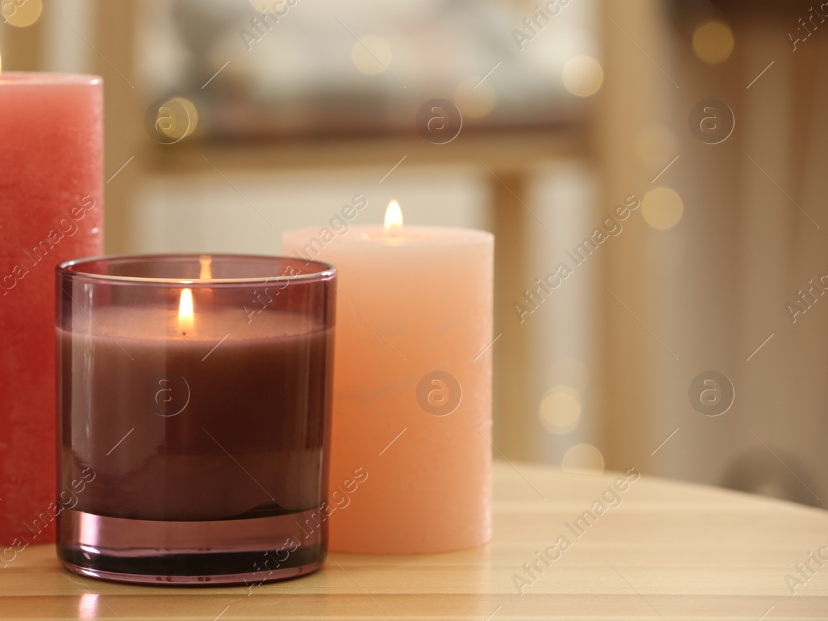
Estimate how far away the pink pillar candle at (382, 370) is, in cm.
119.8
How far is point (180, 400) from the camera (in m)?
1.14
